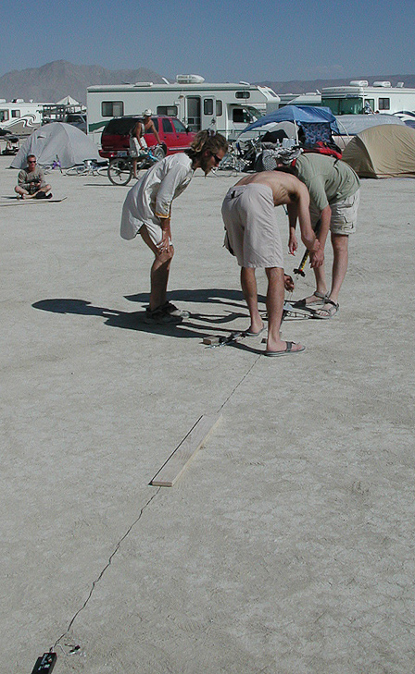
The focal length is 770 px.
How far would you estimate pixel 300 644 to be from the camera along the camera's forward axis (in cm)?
242

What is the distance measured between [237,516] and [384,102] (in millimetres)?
35521

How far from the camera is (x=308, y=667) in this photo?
91.7 inches

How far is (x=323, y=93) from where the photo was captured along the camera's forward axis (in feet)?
104

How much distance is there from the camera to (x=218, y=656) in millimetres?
2373

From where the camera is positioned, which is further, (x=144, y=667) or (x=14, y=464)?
(x=14, y=464)

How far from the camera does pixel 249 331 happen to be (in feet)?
19.0

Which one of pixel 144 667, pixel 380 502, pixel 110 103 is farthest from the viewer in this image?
pixel 110 103

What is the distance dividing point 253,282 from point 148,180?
1.18m

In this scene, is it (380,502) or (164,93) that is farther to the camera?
(164,93)

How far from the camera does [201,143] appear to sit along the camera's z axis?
5.53 m

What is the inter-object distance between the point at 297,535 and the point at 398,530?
0.41 metres

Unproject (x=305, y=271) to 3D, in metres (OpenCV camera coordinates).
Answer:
(1.06, -0.71, 8.31)

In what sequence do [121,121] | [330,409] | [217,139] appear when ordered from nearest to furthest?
[330,409] → [217,139] → [121,121]

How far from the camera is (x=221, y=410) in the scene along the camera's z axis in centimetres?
435

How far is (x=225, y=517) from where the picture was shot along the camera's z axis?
3.18 m

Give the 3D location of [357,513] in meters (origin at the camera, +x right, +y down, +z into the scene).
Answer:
(0.62, 0.74, 3.19)

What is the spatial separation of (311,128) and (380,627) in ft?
72.5

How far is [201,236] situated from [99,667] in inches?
343

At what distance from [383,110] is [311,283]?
30.5 m

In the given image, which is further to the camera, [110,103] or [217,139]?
[110,103]

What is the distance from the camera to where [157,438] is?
13.1 feet

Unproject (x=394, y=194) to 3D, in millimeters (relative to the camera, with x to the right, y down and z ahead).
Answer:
(4003, -3059, 16438)
